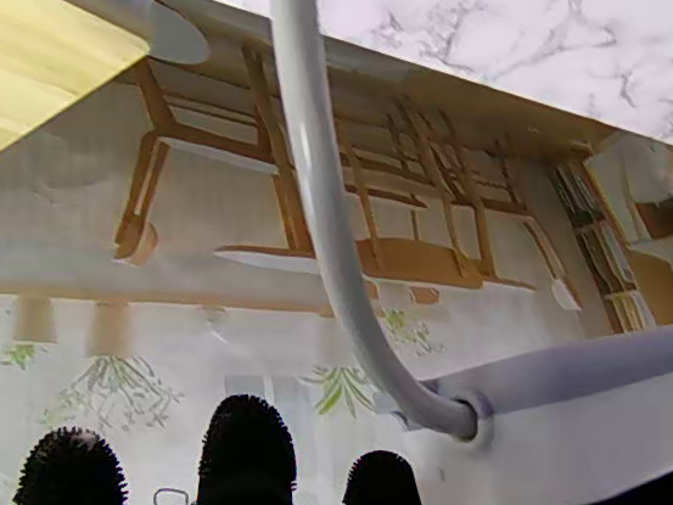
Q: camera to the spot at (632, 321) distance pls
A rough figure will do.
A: 0.92 meters
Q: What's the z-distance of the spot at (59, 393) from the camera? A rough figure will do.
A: 0.55 meters
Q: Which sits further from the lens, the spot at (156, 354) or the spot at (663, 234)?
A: The spot at (663, 234)
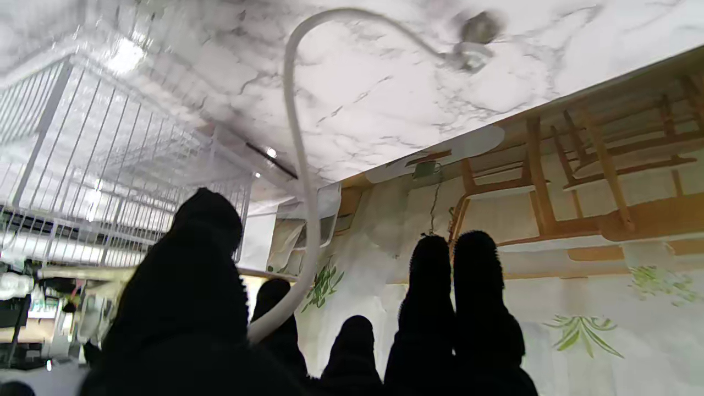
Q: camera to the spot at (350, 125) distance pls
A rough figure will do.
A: 0.38 meters
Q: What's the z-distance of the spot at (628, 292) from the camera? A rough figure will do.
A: 0.39 meters
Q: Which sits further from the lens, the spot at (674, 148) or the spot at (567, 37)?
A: The spot at (674, 148)
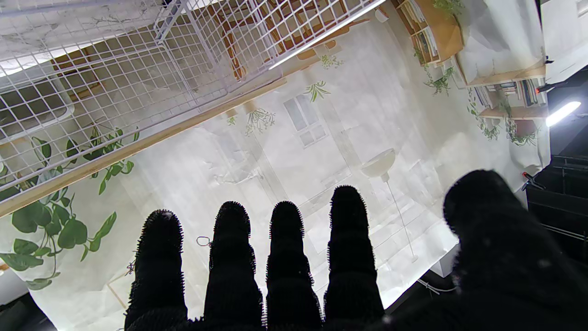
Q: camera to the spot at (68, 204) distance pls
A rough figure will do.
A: 0.61 meters
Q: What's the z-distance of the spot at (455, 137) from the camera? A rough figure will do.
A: 0.98 meters
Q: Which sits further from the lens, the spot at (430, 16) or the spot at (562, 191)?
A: The spot at (562, 191)
